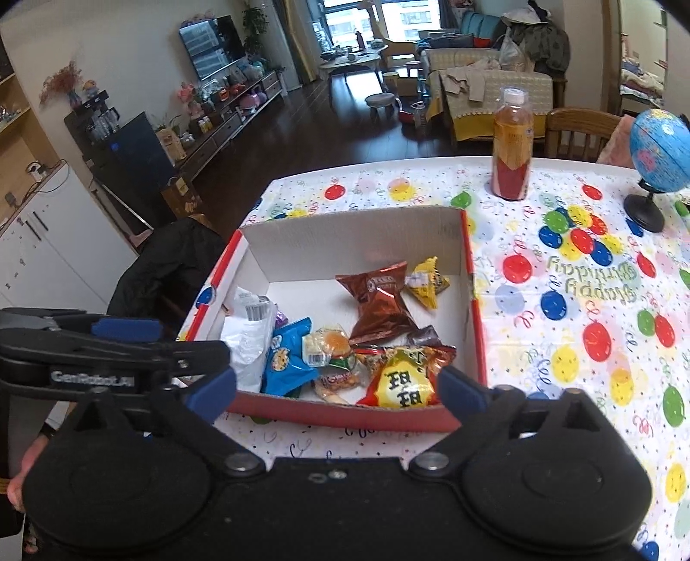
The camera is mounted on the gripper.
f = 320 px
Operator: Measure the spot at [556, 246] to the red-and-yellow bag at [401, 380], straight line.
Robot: 0.321 m
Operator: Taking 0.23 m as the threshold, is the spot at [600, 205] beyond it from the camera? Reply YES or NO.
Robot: YES
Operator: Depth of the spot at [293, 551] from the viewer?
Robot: 0.036 m
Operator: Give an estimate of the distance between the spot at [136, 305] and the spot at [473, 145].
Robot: 2.097 m
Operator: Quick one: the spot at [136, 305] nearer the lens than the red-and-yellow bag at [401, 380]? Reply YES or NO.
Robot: NO
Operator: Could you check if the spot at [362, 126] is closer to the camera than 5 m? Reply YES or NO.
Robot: YES
